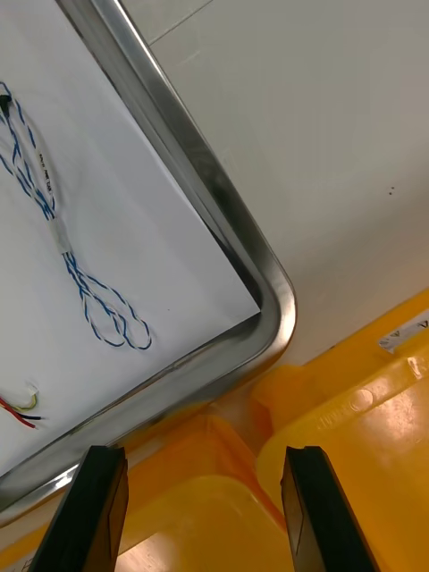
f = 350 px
Of pixel column 387, row 92 and pixel column 394, row 532, the one sitting further away is pixel column 394, row 532.
The range from the camera to pixel column 215, row 82 is 19 centimeters.
Along the camera's viewing axis, pixel column 75, row 147 is 19 centimeters out.
The straight-line distance between pixel column 387, row 92 and pixel column 262, row 101 is 7 centimeters.
